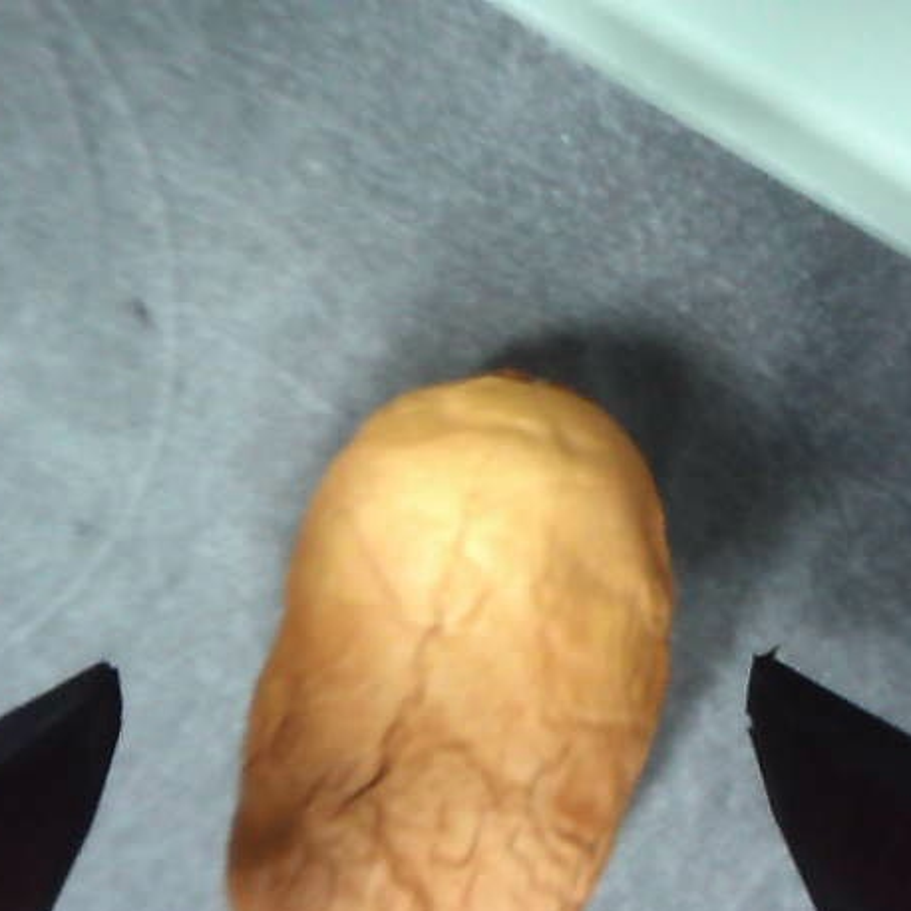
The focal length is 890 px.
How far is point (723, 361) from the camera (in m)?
0.139
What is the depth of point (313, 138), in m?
0.144
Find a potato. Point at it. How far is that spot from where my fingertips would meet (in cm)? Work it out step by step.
Where the fingertips would meet: at (440, 690), depth ≈ 12.3 cm
Potato: at (460, 695), depth ≈ 10.5 cm
Ahead = object depth − fingertip depth = 10.5 − 12.3 = -1.8 cm
Right of the fingertips ≈ 0.2 cm
Down from the fingertips ≈ -0.4 cm
Total distance = √(ahead² + right² + down²) = √((-1.8)² + 0.2² + (-0.4)²) = 1.9 cm
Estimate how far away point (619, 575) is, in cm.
10.6
